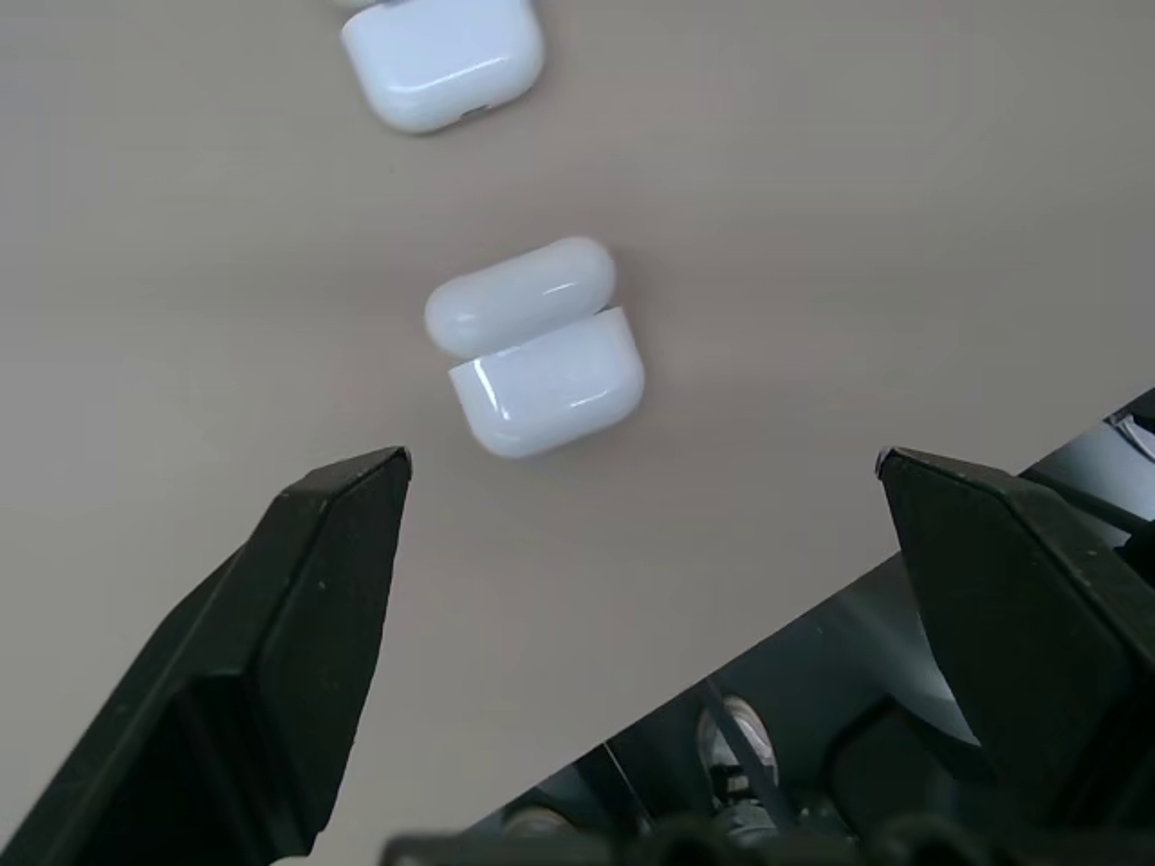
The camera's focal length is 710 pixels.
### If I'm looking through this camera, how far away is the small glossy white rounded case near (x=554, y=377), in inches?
I'd estimate 7.0 inches.

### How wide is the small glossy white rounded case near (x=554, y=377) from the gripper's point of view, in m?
Maybe 0.047 meters.

